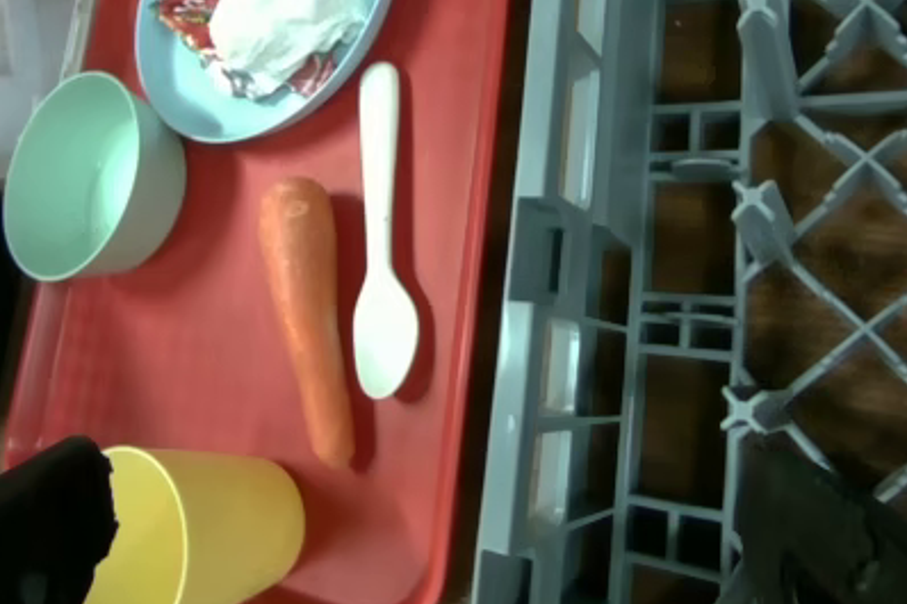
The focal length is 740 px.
> Turn this picture through a half turn: is the red serving tray at (158, 368) then on the right or left of it?
right
> Turning the image 90 degrees counterclockwise, in which half would the orange carrot land, bottom or top?
bottom
> Counting pixel columns from the left edge, does the orange carrot come after the middle column?
no
